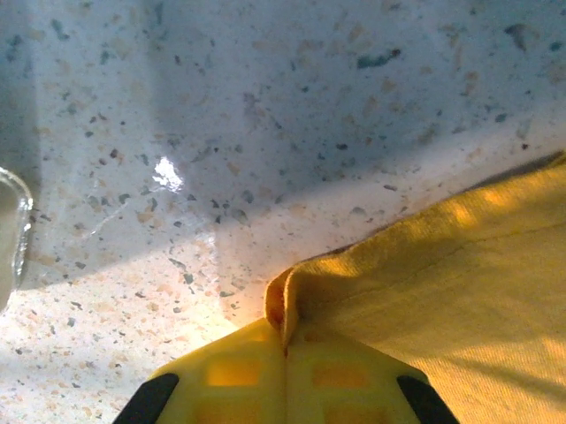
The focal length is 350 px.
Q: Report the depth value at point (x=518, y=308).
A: 3.3 inches
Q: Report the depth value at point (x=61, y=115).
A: 2.8 inches
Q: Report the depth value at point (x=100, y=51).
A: 2.6 inches
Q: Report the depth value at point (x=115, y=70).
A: 2.7 inches
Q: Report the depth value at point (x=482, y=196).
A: 2.8 inches
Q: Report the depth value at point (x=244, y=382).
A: 2.5 inches
